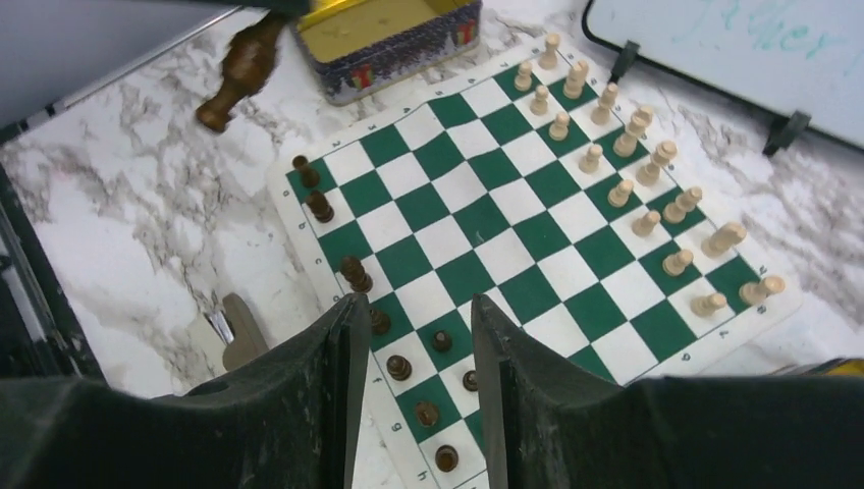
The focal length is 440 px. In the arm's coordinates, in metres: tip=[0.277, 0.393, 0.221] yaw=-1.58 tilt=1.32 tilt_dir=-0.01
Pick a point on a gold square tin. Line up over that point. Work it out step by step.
Gold square tin: pixel (402, 52)
Where the gripper would land: (433, 387)
Offset right in the picture ≈ -0.025 m
Offset up in the picture ≈ 0.293 m
Picture right, in the arm's axes = (cos(yaw), sin(yaw)) = (cos(-1.58), sin(-1.58)) = (-0.009, -1.000)
Picture up, in the arm's axes = (-sin(yaw), cos(yaw)) = (1.000, -0.009)
Move = offset right · picture right + offset up · picture up = -0.025 · (-0.009, -1.000) + 0.293 · (1.000, -0.009) = (0.293, 0.022) m
New position = tip + move = (0.277, 0.393) + (0.293, 0.022) = (0.570, 0.415) m
Distance to move = √(0.293² + 0.022²) = 0.294 m
Lined up already (within 0.02 m)? 0.294 ≥ 0.02, so no
